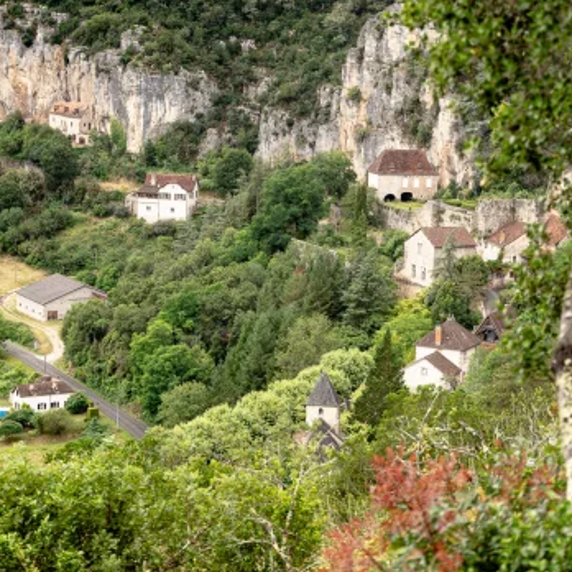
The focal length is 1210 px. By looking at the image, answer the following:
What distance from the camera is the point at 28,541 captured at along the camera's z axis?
9.01 meters

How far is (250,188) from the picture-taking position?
76.6 metres

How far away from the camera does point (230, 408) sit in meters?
43.9

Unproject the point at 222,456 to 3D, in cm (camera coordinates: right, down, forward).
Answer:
(-180, 486, 3460)

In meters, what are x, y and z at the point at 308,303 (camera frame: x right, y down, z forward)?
(1.03, 0.80, 55.58)

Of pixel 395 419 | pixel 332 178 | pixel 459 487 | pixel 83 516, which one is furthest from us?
pixel 332 178

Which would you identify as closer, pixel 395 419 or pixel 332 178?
pixel 395 419

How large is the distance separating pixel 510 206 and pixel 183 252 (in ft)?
67.3

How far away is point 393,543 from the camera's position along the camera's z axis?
486 cm

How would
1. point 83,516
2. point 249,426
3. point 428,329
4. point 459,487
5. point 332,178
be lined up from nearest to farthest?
1. point 459,487
2. point 83,516
3. point 249,426
4. point 428,329
5. point 332,178

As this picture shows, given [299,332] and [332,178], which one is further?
[332,178]

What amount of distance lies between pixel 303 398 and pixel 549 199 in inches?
1470

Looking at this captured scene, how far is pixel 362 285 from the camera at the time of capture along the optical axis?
55.6 m

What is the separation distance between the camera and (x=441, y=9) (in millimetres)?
5644

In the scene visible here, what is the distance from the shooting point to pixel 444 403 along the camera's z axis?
794 inches

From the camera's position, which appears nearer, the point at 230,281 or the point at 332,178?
the point at 230,281

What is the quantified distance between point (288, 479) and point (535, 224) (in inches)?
527

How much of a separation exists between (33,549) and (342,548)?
3.64 m

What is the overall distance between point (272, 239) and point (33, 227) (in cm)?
1903

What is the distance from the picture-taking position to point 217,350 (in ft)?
191

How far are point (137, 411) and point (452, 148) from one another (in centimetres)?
2805

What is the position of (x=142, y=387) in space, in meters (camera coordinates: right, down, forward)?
(-6.53, 4.60, 55.33)

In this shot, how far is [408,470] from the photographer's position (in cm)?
538
